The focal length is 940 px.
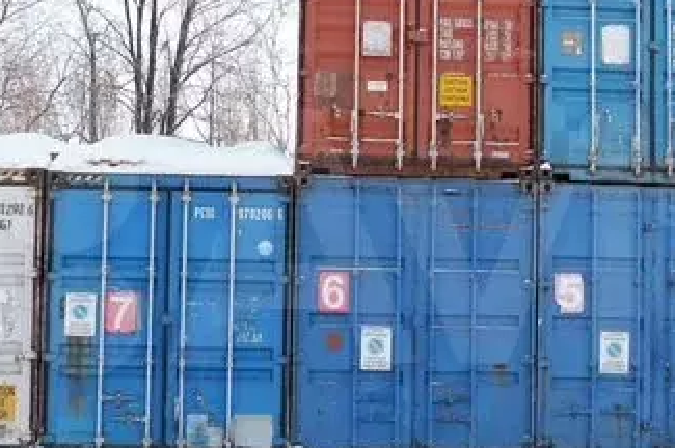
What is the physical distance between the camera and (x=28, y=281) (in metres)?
10.9

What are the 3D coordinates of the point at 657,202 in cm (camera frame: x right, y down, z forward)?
(374, -26, 1078)

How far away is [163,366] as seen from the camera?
1081cm

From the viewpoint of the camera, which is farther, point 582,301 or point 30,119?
point 30,119

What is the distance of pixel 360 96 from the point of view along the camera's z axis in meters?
11.1

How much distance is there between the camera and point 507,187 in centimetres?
1085

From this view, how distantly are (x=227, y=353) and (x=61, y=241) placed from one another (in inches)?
90.4

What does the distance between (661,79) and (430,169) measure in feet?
9.69

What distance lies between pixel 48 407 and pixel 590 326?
6.23 m

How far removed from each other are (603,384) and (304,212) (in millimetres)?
3968

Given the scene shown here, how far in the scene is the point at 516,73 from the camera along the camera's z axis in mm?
11067

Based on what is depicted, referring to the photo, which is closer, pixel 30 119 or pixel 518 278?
pixel 518 278

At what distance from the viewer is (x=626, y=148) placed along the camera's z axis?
10.9 meters

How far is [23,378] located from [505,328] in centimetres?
549

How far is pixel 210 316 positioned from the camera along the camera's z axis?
10.8 m

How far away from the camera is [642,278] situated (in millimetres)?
10669

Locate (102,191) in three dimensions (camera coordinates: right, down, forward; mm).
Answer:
(-2686, -364, 11069)

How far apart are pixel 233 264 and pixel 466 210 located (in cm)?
275

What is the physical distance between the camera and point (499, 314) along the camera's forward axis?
1069 centimetres

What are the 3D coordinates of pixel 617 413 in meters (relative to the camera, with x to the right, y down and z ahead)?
(3.21, 2.18, 10.52)

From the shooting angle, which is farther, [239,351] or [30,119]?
[30,119]
